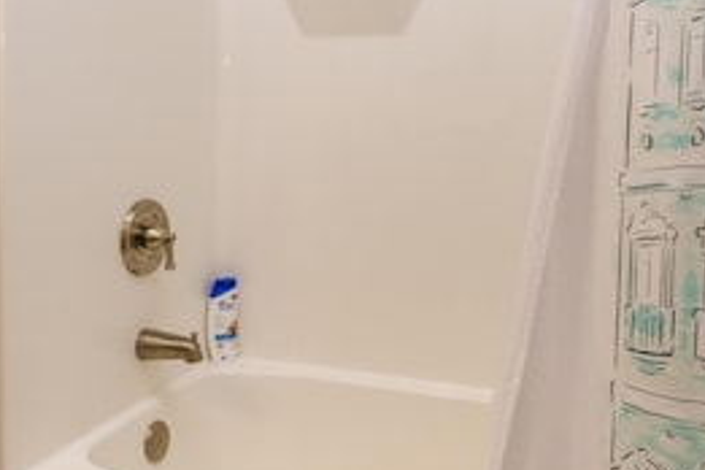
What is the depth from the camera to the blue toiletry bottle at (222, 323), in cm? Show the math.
Edges: (222, 274), (222, 361)
Actual size across the view ~ 20.4 cm
Apparent size = 361 - 274 = 87 px
Focal length ~ 760 px
Depth = focal length * actual size / apparent size = 760 * 20.4 / 87 = 178.2 cm
